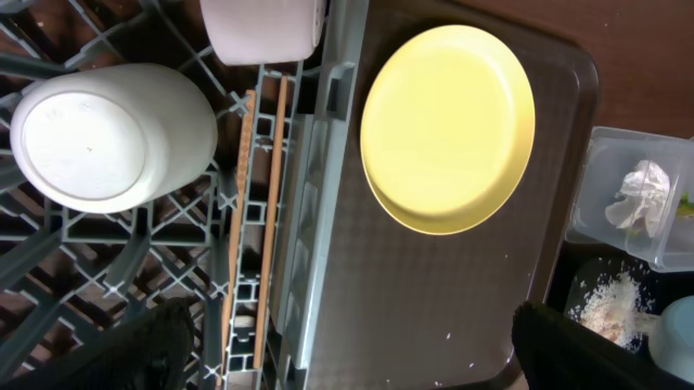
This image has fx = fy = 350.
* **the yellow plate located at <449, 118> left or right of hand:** right
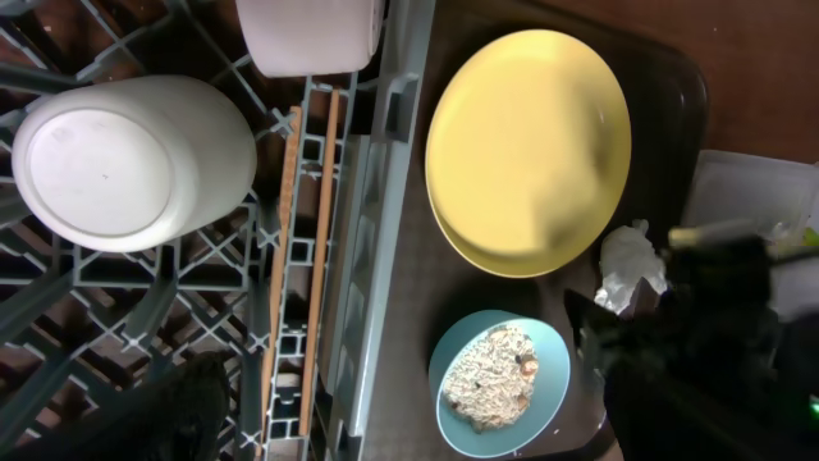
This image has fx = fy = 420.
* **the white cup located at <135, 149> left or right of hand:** left
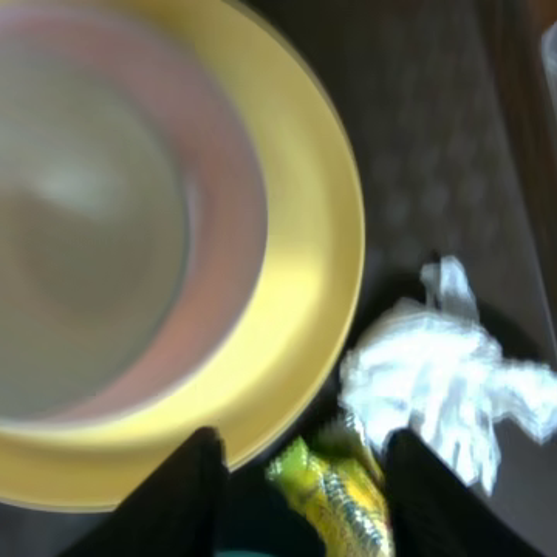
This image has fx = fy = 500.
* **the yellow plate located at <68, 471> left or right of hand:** left
